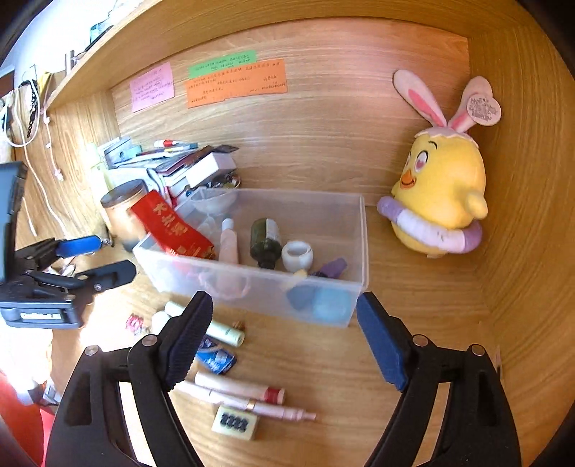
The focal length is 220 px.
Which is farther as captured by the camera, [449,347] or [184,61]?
[184,61]

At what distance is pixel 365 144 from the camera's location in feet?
1.088

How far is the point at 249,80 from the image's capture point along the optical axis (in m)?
0.311

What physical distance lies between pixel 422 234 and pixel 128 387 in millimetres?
365

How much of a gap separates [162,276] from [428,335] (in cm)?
31.8

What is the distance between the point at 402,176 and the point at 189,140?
41.4 cm

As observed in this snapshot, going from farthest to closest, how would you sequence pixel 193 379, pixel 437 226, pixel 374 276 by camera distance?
pixel 374 276 → pixel 437 226 → pixel 193 379

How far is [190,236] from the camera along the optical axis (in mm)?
285

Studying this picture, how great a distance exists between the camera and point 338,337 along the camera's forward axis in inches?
8.01

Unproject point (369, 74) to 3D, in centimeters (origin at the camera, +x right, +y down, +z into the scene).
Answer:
(13.5, -25.5, 25.6)

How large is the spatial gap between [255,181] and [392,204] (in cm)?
27.4

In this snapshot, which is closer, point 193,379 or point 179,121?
point 193,379

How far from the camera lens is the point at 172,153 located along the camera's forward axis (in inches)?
13.12

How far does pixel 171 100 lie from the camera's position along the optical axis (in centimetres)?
36.1

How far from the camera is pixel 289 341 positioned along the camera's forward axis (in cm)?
20.5

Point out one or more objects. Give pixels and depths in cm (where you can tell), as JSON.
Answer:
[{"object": "clear plastic bin", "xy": [345, 287]}, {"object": "blue sachet", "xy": [216, 359], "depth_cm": 18.4}, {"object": "red packet", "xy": [176, 230], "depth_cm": 27.4}, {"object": "white jar", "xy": [297, 256], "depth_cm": 27.2}, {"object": "small cream block", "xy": [235, 423], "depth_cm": 12.7}, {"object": "dark green bottle", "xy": [265, 241], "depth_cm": 27.0}]

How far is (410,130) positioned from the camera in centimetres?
29.0

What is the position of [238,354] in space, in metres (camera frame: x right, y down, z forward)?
(-0.045, 0.115, 0.197)
